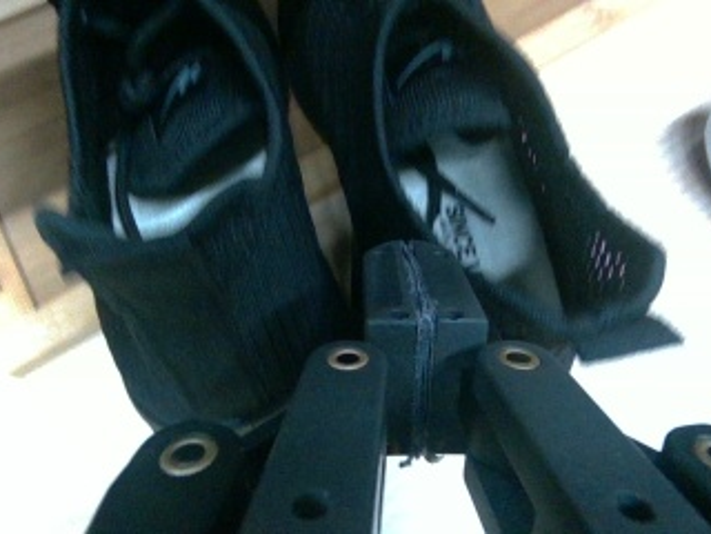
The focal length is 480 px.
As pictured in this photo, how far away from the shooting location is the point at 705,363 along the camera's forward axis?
0.208 meters

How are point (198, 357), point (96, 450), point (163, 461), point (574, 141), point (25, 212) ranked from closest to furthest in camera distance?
1. point (163, 461)
2. point (198, 357)
3. point (96, 450)
4. point (25, 212)
5. point (574, 141)

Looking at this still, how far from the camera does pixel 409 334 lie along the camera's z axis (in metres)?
0.081

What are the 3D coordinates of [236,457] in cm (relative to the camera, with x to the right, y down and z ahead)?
(-1.4, 2.3, 5.8)

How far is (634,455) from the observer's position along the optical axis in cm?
5.4

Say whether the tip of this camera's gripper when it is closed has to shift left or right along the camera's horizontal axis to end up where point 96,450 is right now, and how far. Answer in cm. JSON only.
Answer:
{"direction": "left", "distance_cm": 11.7}

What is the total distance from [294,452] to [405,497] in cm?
15.3

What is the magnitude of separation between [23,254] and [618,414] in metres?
0.276

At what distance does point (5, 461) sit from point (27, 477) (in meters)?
0.012

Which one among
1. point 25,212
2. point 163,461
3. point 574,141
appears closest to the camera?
point 163,461

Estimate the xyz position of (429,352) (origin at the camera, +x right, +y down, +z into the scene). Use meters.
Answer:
(0.013, 0.014, 0.082)

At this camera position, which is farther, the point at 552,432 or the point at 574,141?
the point at 574,141

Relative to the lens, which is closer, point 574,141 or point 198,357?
point 198,357

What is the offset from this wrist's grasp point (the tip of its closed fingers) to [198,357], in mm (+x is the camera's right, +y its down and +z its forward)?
(-48, 14, 3)

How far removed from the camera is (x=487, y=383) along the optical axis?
0.071 m

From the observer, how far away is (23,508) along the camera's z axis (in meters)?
0.189

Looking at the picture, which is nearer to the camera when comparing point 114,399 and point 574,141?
point 114,399

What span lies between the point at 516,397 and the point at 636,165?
23.2cm

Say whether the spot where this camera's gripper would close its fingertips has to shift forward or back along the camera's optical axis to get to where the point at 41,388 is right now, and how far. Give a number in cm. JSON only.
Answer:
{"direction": "forward", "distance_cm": 9.4}

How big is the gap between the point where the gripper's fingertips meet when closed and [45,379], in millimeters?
178

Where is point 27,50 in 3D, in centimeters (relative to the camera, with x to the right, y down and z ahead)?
(-18.7, -12.4, 27.5)

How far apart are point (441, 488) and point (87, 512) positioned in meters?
0.139

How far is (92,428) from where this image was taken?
7.90 inches

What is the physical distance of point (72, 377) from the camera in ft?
0.685

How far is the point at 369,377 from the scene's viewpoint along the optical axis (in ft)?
0.231

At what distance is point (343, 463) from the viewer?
54mm

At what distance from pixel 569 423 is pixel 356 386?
28mm
